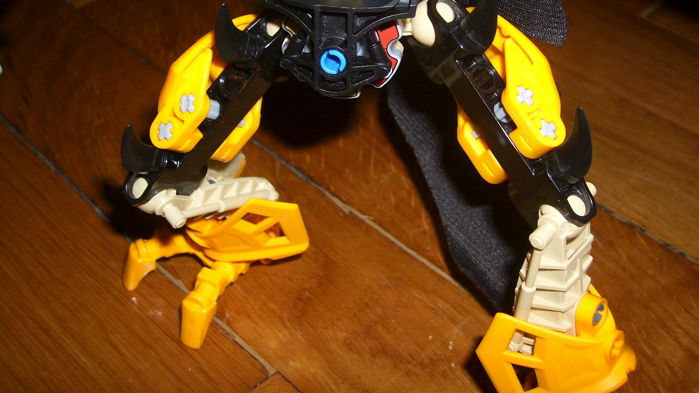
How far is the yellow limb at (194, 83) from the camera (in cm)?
17.1
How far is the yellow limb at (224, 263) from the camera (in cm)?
18.3
